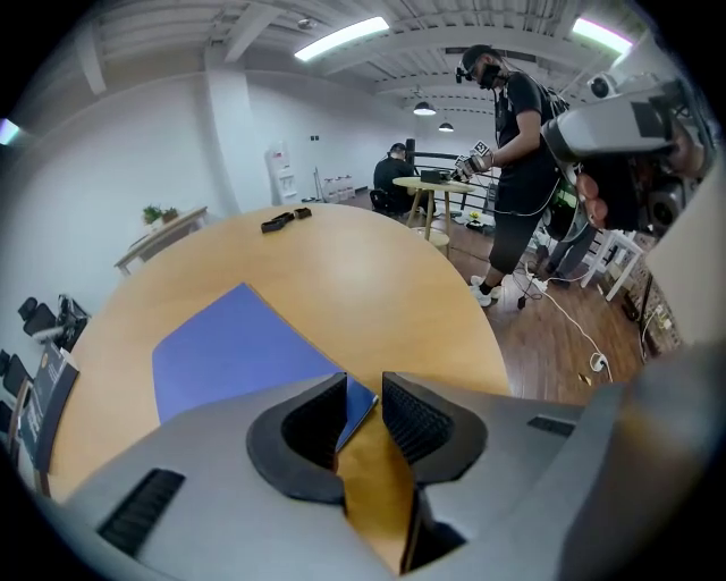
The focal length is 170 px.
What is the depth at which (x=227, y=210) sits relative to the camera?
6.620 feet

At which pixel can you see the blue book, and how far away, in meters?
(238,346), 0.131 meters

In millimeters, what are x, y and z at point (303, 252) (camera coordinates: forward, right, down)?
(261, -97, -60)

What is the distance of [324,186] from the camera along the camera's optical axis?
320.2 cm

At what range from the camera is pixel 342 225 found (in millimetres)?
339

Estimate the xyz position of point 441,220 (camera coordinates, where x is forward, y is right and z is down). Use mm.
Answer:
(2381, 1181, -1062)

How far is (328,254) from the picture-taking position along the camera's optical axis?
24.8cm

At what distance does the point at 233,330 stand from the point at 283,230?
0.268m

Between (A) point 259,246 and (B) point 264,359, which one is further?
(A) point 259,246

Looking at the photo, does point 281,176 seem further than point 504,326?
Yes

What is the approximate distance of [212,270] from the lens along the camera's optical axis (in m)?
0.247

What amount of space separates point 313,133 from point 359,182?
1.723 meters

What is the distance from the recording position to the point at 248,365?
11.8 centimetres

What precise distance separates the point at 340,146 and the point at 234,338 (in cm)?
443.4

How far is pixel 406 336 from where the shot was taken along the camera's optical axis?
0.458 feet

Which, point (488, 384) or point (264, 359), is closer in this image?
point (488, 384)

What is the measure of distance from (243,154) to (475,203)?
399.2cm

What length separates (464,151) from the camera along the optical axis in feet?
11.677
